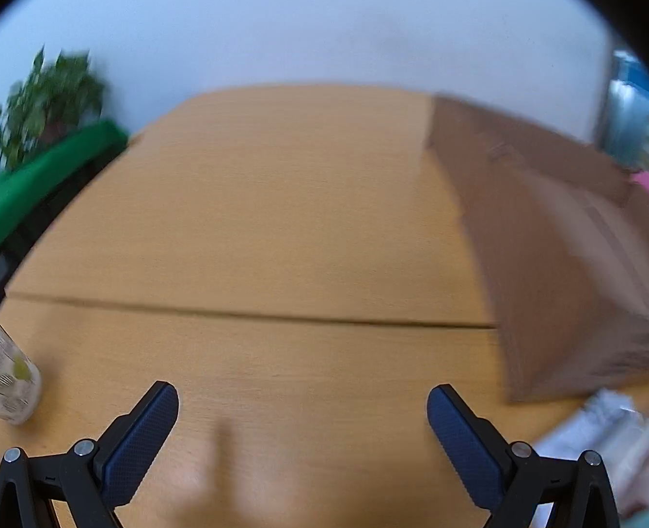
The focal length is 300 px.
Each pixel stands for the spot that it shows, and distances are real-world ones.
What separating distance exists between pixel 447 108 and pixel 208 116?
1.450ft

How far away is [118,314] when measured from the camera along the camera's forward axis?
0.177 m

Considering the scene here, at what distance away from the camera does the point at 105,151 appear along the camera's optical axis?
31.55 inches

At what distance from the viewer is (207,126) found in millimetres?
455

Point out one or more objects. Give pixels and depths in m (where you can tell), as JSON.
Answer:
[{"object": "wooden table", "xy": [251, 232], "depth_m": 0.237}, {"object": "brown cardboard box", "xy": [566, 261]}, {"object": "green bench", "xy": [9, 212]}]

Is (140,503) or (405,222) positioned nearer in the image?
(140,503)

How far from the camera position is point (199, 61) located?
26.22 inches

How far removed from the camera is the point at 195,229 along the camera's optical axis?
9.53 inches

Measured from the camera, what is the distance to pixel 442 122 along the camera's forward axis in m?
0.318

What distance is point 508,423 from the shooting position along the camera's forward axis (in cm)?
12.6

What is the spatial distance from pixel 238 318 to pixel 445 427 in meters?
0.136

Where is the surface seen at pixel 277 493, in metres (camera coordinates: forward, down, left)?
(0.106, 0.104, 0.020)

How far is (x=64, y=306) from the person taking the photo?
180 millimetres

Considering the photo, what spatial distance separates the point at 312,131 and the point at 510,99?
69.6cm

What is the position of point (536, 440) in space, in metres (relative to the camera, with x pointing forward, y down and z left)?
(0.116, 0.095, -0.125)

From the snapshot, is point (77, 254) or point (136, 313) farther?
point (77, 254)

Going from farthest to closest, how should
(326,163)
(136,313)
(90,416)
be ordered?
1. (326,163)
2. (136,313)
3. (90,416)

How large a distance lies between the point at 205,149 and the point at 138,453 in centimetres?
39.4
